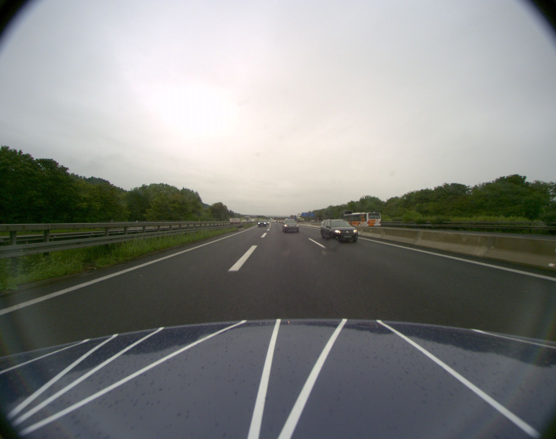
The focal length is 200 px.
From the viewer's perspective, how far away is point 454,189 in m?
56.4

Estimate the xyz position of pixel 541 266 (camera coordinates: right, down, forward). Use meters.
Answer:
(7.38, 1.25, 5.49)

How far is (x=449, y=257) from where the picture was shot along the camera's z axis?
7940 millimetres

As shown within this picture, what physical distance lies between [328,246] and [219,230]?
598 inches

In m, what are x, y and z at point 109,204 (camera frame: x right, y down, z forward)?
(-28.05, -2.78, 32.31)

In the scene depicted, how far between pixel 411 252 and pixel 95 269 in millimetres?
13082

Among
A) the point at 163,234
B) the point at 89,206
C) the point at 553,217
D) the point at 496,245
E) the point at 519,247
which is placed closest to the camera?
the point at 519,247

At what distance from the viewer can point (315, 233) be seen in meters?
21.1

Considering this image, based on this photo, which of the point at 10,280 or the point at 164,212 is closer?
the point at 10,280

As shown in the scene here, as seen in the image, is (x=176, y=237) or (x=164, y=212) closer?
(x=176, y=237)

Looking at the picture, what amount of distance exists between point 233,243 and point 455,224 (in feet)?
96.4

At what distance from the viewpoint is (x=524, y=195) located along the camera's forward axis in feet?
140

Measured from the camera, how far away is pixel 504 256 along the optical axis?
6455 millimetres

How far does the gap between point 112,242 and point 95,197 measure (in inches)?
1214

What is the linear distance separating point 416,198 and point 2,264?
85.4 m

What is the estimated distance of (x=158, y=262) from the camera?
828cm

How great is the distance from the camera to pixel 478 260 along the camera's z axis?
7126mm

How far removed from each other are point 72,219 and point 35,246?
3039 centimetres

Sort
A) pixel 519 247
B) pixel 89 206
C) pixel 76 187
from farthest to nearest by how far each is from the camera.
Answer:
1. pixel 89 206
2. pixel 76 187
3. pixel 519 247

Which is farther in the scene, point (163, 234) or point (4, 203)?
point (4, 203)

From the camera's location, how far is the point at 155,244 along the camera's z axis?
34.7ft

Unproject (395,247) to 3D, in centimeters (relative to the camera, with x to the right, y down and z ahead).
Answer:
(641, 142, 1074)

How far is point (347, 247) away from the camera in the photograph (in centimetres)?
1094
